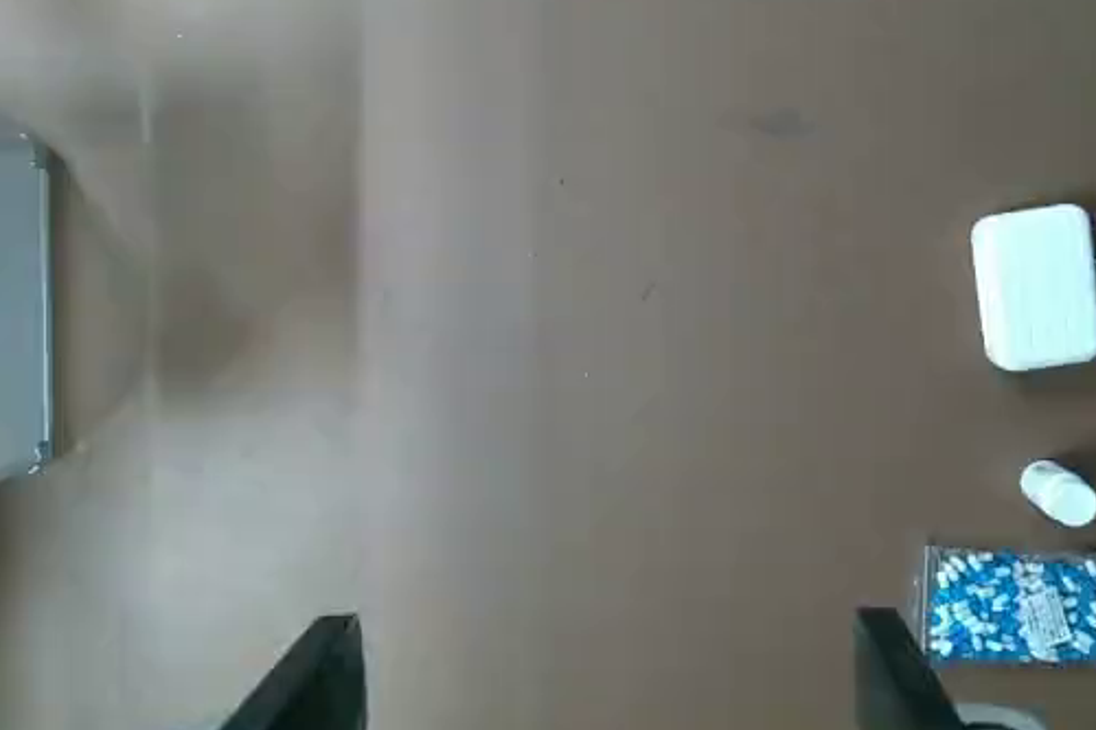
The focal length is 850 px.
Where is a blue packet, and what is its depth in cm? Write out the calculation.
Position in the image: (1022, 608)
Opposite edges: (1017, 663), (1020, 553)
Size in pixels = sqrt((1020 - 1017)**2 + (663 - 553)**2) = 110 px
Physical size ~ 8.1 cm
Distance from the camera = focal length * physical size / size in pixels = 850 * 8.1 / 110 = 62.6 cm
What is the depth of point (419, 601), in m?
0.646
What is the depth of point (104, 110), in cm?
62.1
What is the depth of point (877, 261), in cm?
60.9
